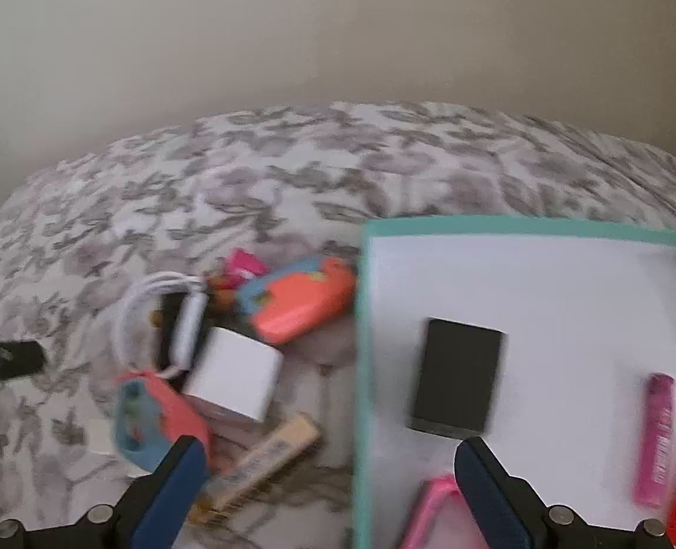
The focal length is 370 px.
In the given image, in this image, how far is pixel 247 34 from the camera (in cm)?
42.1

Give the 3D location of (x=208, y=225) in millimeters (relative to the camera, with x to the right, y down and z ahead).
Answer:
(-114, -47, 308)

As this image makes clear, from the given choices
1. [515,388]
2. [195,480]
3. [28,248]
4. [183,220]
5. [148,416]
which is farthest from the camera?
[28,248]

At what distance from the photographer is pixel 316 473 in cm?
16.2

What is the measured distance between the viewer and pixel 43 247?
0.366m

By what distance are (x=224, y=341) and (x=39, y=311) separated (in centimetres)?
26.4

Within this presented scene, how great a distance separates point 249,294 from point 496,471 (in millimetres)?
155

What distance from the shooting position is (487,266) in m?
0.230

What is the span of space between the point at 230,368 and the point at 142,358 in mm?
95

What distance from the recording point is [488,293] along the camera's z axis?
0.709 ft

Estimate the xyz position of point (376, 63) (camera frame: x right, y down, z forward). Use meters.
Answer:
(0.052, -0.286, 0.428)

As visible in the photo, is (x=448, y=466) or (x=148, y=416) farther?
(x=448, y=466)

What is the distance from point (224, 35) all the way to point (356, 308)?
45.6 centimetres

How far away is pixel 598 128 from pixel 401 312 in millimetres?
447

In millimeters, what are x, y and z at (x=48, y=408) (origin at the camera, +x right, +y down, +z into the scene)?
(-228, 93, 205)

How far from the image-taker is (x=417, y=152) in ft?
1.099

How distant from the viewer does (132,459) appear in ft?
0.383

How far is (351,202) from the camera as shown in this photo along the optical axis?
0.954 feet

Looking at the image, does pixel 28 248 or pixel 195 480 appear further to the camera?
pixel 28 248

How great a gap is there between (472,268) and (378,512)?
0.160m

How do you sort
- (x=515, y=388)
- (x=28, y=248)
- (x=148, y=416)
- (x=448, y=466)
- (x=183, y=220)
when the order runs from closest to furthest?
(x=148, y=416) < (x=448, y=466) < (x=515, y=388) < (x=183, y=220) < (x=28, y=248)

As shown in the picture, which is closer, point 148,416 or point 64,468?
point 148,416

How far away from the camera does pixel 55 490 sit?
0.160m
